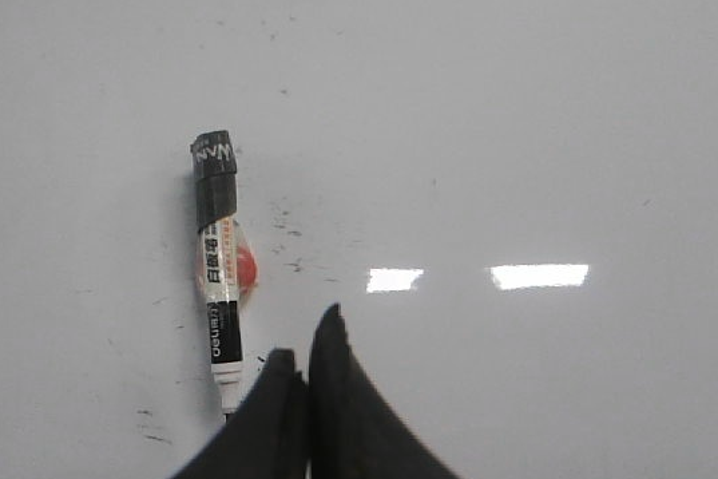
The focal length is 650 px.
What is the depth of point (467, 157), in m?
0.334
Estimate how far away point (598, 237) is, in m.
0.329
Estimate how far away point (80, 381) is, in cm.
32.5
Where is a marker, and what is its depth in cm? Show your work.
Location: (213, 154)
Opposite edges: (203, 275), (237, 273)
Size in pixels = √((237 − 203)² + (275 − 273)²) = 34 px
Physical size ≈ 1.6 cm
Distance from the camera = focal length × physical size ÷ size in pixels = 650 × 1.6 ÷ 34 = 30.6 cm
